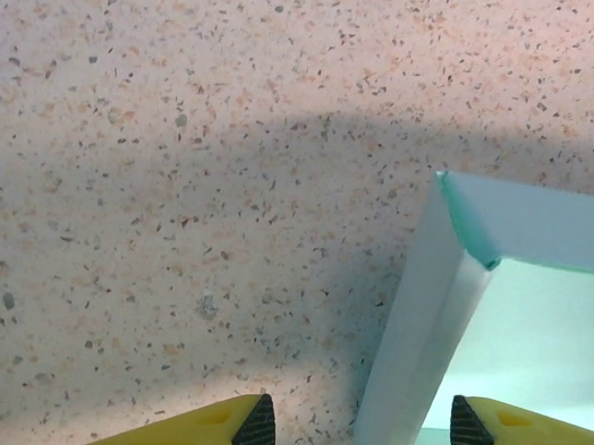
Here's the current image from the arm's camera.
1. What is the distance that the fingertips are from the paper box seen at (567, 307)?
0.085 metres
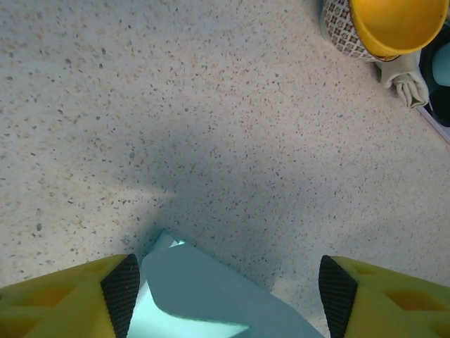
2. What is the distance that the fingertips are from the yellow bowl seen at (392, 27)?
0.320 metres
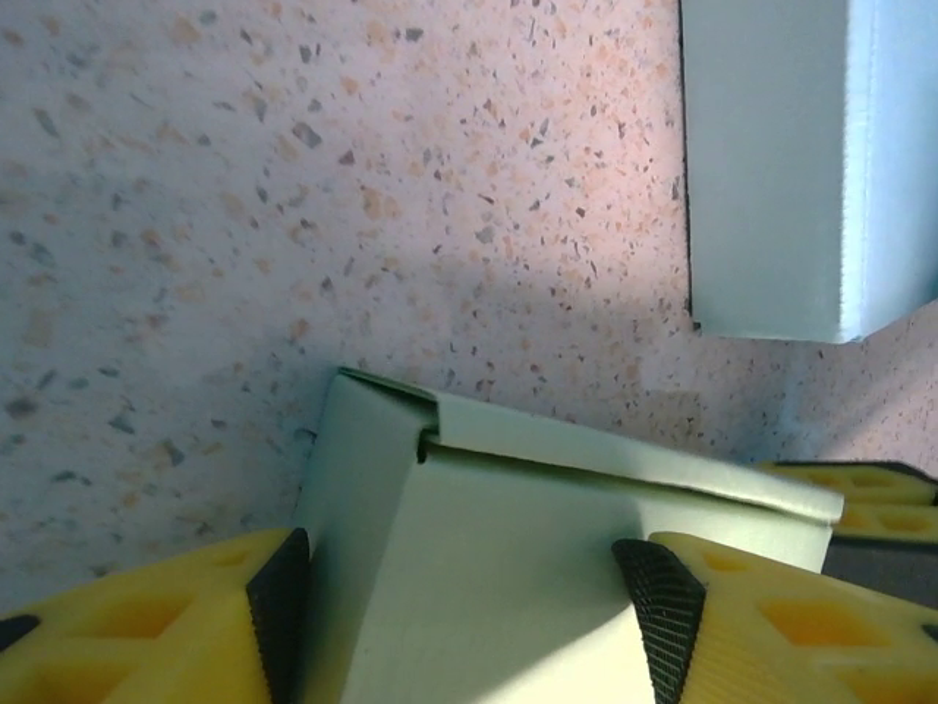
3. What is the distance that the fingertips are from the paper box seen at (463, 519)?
0.023 metres
